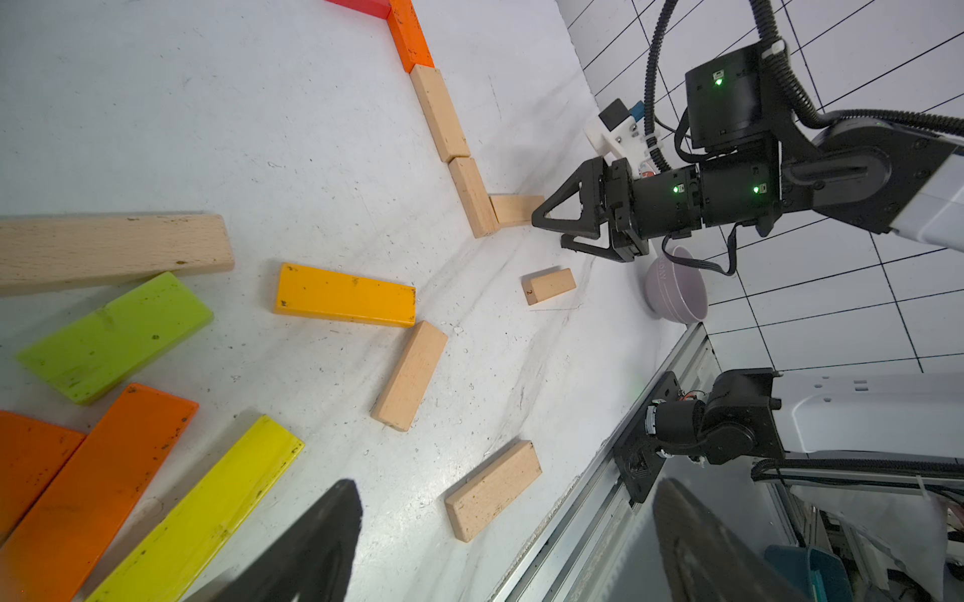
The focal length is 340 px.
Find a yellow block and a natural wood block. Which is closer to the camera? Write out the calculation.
Yellow block: pixel (165, 563), depth ≈ 15.3 cm
Natural wood block: pixel (497, 485), depth ≈ 27.2 cm
Compare the depths: 15.3 < 27.2
Closer: yellow block
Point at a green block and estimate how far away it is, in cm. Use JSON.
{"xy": [98, 349], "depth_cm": 15.6}
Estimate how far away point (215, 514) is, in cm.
16.7
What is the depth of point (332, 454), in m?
0.22
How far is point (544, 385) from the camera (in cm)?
35.5
